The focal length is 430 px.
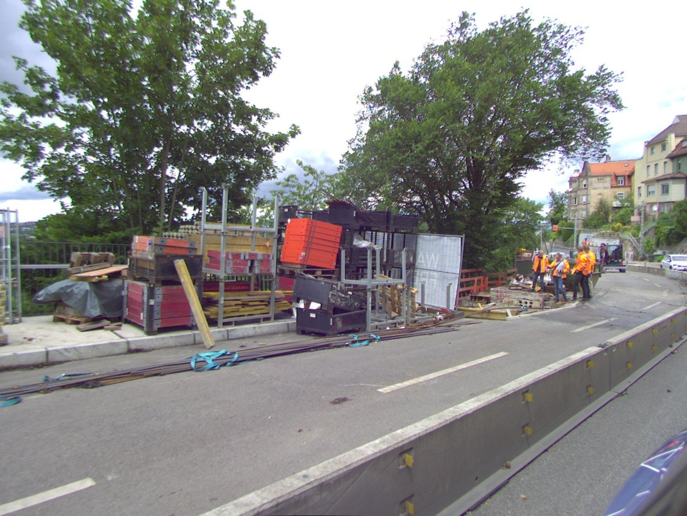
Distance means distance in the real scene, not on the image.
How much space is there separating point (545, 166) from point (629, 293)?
10.6m

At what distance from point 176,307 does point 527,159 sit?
20.7 meters

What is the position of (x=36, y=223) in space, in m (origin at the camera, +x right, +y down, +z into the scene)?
(-8.05, -0.86, 10.60)

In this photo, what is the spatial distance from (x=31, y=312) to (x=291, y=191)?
11888 mm

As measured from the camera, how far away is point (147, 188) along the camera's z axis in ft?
35.1

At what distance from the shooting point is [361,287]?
10087mm

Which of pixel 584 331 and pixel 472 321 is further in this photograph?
pixel 472 321

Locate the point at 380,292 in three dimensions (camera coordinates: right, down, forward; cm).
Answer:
(87, 80, 1042)

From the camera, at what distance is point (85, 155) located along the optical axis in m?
10.8

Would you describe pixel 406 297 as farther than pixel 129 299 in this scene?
Yes

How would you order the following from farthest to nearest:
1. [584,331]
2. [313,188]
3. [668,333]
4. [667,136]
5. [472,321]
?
[667,136]
[313,188]
[472,321]
[584,331]
[668,333]

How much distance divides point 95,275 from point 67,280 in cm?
62

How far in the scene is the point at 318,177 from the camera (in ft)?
59.0

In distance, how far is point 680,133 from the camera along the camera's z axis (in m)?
72.7

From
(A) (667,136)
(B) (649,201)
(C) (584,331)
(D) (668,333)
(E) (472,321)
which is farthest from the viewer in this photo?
(B) (649,201)

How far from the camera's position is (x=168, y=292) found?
6.66 m

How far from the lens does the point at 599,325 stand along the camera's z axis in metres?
9.52

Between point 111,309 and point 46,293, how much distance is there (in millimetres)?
1043

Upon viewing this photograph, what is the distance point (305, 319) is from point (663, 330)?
560 centimetres

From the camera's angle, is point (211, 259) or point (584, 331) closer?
point (211, 259)

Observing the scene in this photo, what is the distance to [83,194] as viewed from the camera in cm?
1023

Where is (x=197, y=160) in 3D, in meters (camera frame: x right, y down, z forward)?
(-3.75, -2.40, 10.68)

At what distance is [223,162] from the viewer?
36.3 feet
